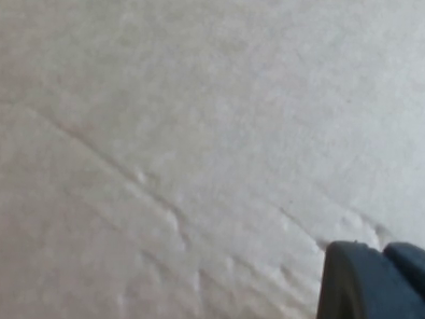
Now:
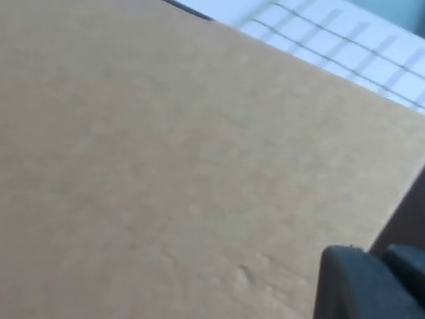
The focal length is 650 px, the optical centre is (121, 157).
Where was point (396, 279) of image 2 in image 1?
on the gripper
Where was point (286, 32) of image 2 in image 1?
out of view
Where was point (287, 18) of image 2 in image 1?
out of view
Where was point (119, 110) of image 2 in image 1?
out of view
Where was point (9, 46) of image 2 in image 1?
out of view
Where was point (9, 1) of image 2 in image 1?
out of view
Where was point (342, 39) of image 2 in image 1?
out of view
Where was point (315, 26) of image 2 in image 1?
out of view
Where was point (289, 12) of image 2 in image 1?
out of view
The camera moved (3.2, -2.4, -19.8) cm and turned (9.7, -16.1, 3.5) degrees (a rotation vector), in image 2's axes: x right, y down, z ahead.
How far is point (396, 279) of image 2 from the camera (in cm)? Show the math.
Same point in image 1: it moves with the camera, so can't triangulate
Estimated depth ~ 10.3 cm
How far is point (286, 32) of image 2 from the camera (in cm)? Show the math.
Same point in image 1: out of view, so can't triangulate
Estimated depth ~ 80.8 cm
